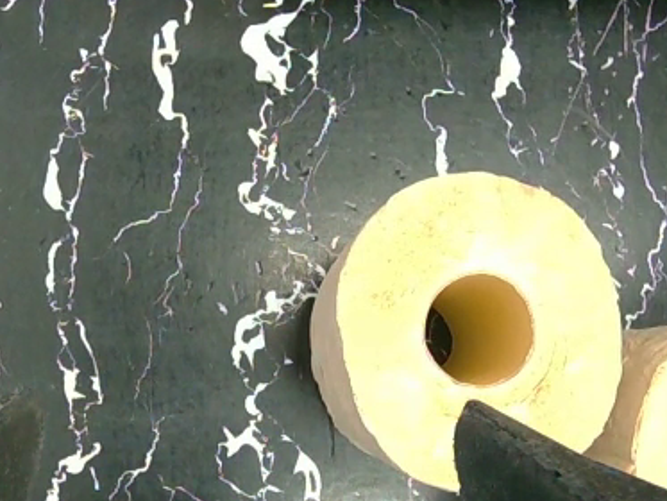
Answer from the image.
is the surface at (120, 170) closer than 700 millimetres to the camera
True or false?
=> true
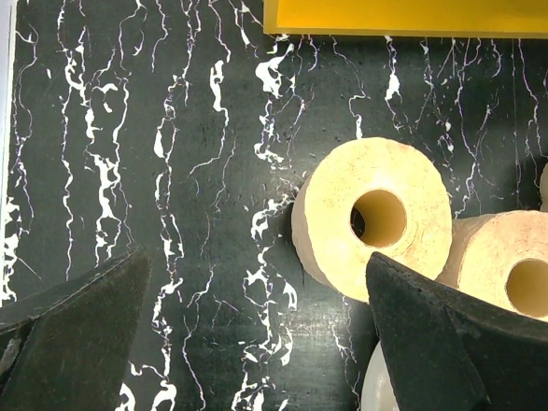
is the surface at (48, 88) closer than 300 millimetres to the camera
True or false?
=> false
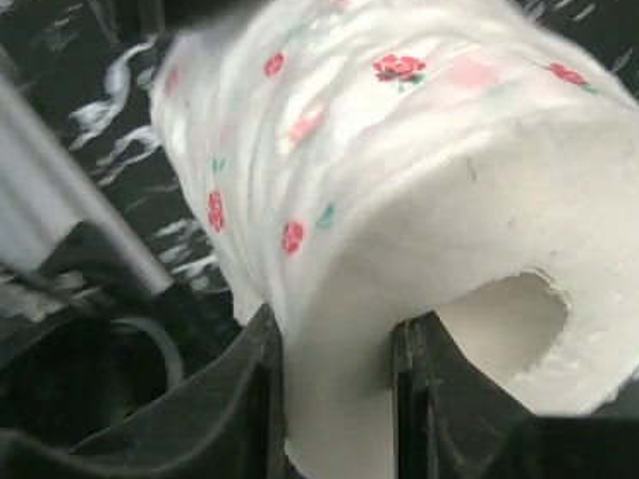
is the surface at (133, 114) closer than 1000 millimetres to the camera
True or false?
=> true
